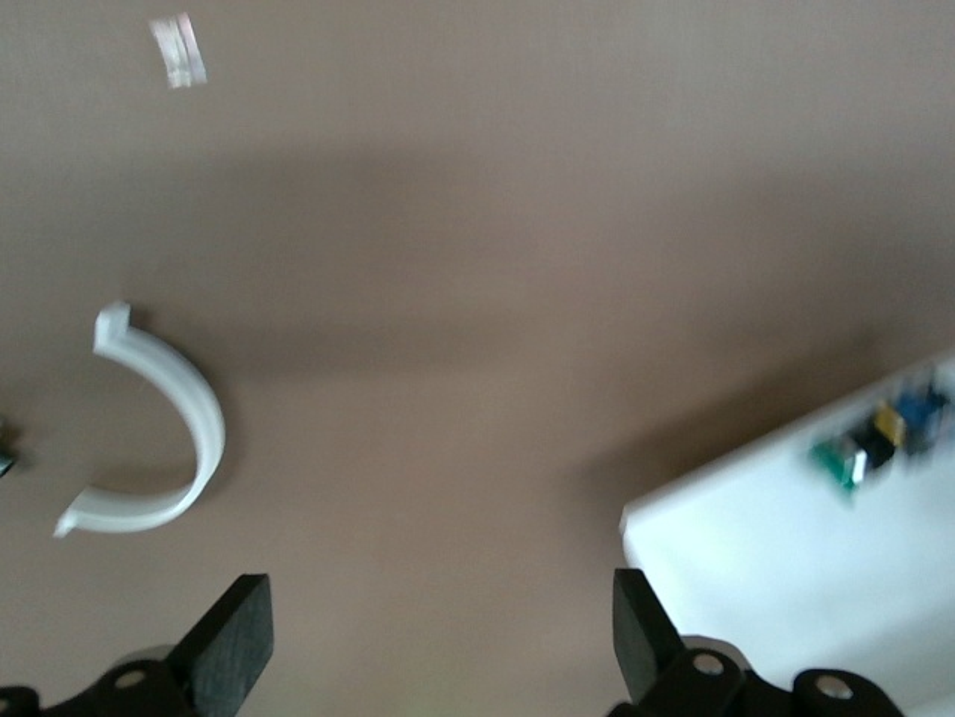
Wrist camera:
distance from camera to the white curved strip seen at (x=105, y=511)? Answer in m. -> About 0.445 m.
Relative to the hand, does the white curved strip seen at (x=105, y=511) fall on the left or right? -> Left.
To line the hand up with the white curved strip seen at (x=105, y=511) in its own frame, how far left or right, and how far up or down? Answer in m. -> 0.283 m left / 0.076 m down.
